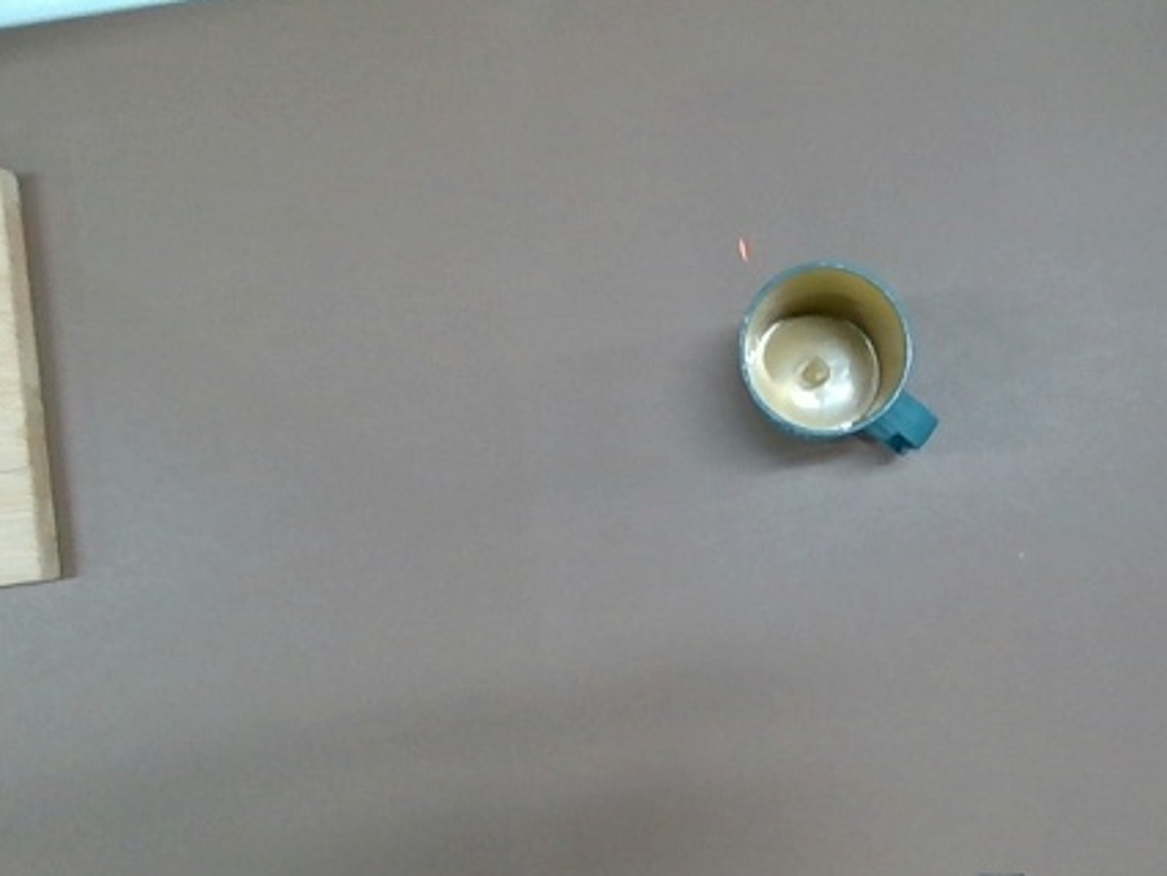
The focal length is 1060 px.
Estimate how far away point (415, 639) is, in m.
0.60
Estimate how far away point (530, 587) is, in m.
0.59
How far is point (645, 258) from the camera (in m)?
0.60
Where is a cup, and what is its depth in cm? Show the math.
Pixel: (823, 332)
Opposite edges: (799, 265), (850, 433)
Apparent span = sqrt((850 - 799)^2 + (433 - 265)^2) = 176 px
Actual span: about 9.9 cm
Distance from the camera = focal length * actual span / apparent span = 1060 * 9.9 / 176 = 59.6 cm
